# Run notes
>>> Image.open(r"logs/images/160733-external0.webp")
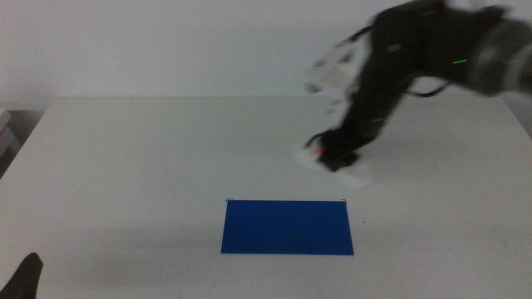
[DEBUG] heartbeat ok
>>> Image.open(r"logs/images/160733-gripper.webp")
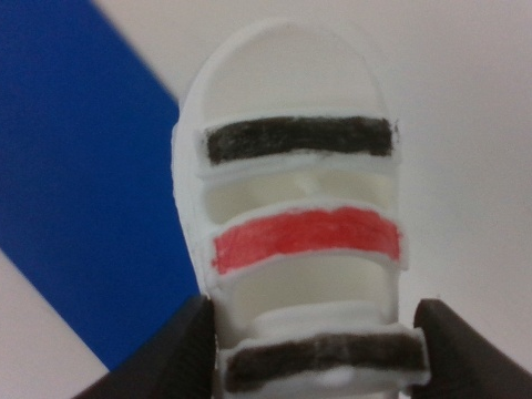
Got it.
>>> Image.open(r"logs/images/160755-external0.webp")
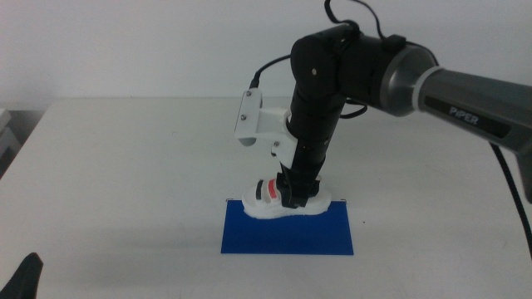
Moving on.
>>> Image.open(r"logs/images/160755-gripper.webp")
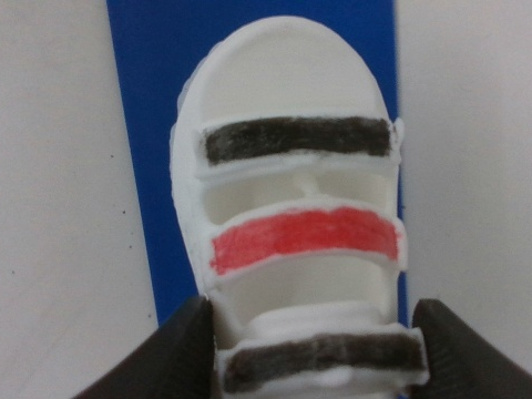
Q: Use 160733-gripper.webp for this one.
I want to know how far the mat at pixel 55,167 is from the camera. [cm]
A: 21.3
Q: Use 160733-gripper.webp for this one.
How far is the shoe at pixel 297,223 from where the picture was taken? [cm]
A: 9.5
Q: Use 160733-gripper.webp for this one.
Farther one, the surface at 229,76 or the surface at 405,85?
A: surface at 405,85
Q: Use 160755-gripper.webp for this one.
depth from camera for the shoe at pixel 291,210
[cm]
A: 9.9
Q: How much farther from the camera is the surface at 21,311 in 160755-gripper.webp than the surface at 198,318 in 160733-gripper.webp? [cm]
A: 8.4
